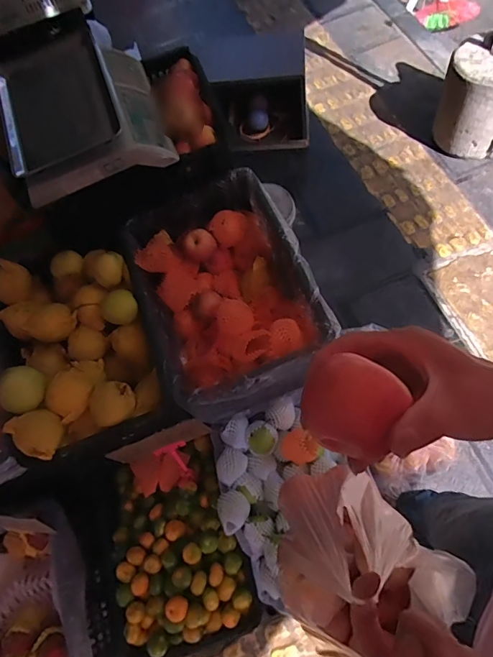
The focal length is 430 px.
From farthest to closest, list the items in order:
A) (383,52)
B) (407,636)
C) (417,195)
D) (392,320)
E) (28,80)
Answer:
(383,52) > (417,195) > (392,320) > (28,80) > (407,636)

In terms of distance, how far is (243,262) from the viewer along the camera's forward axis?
110.7 cm

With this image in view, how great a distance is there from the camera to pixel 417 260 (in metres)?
1.62

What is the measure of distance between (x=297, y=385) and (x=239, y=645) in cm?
79.5

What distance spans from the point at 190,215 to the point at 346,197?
93.2cm

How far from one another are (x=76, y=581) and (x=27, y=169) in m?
1.05

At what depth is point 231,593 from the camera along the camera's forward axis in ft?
3.36

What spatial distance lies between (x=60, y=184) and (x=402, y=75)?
1.91m

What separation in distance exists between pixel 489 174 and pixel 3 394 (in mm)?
1893

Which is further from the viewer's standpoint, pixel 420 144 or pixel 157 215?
pixel 420 144

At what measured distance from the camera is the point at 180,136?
97.2cm

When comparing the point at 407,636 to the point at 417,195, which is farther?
the point at 417,195

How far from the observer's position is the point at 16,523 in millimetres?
1144

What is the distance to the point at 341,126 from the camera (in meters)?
2.01

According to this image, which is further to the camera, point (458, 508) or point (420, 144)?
point (420, 144)

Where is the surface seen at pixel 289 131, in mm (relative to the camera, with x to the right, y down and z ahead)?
(206, -946, 2069)

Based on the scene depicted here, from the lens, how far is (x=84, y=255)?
105.3 centimetres

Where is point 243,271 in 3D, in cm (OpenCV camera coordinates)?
(-0.7, -14.8, 111.4)

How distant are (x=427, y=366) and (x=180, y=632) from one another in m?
1.04

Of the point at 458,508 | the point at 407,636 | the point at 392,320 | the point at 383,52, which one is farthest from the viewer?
the point at 383,52

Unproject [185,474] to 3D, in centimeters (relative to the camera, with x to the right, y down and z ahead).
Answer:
(-16.7, 40.2, 118.3)

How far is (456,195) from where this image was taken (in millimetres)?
1728

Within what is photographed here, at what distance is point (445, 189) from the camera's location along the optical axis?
1754 mm
